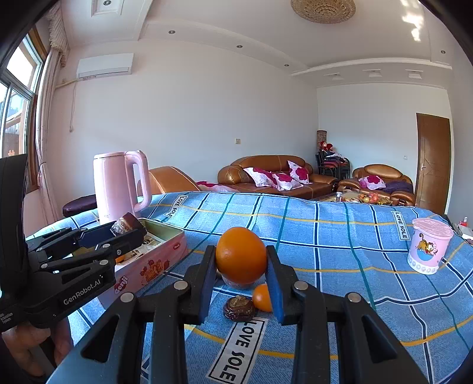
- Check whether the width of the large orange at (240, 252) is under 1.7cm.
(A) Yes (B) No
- B
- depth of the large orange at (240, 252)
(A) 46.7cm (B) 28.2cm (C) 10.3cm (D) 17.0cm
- C
